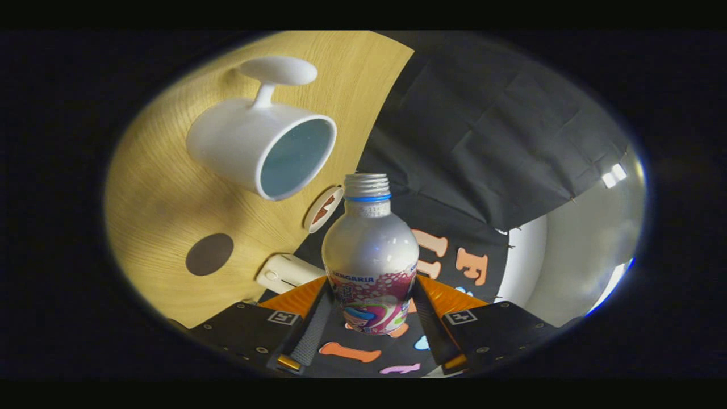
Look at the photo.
In the real world, how wide is the silver juice bottle?
6.1 cm
Which is more close to camera, the silver juice bottle or the white cup?
the white cup
